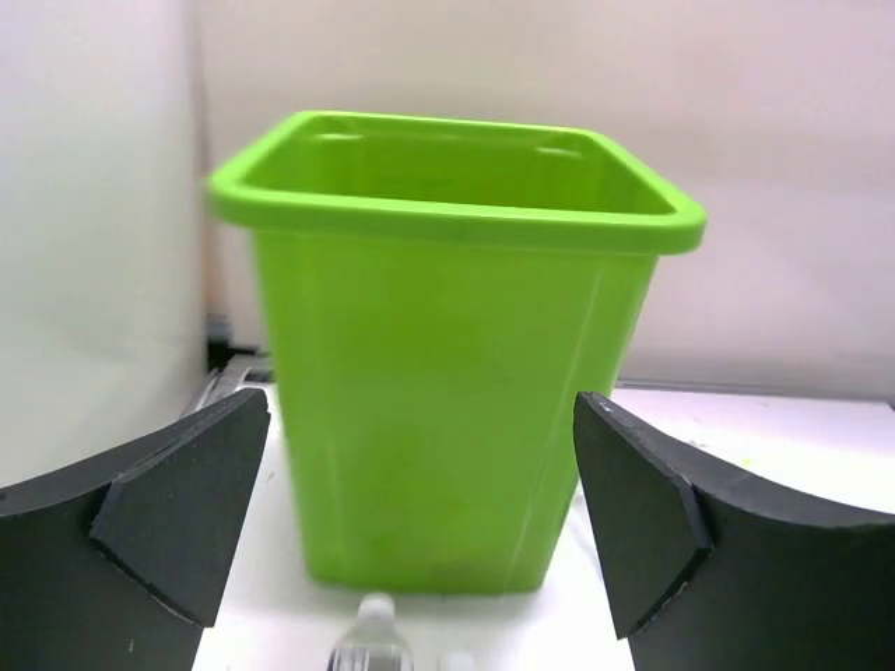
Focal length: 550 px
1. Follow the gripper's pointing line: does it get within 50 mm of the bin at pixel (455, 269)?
no
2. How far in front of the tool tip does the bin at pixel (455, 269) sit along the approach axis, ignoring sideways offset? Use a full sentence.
Projected onto the approach axis, the distance from the fingertips to the bin at pixel (455, 269) comes to 0.150 m.
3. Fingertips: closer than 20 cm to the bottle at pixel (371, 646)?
no
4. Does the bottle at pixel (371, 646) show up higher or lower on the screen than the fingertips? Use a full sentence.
The bottle at pixel (371, 646) is lower in the photo.
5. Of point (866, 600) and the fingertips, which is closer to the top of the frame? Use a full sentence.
The fingertips are nearer the top of the frame than point (866, 600).
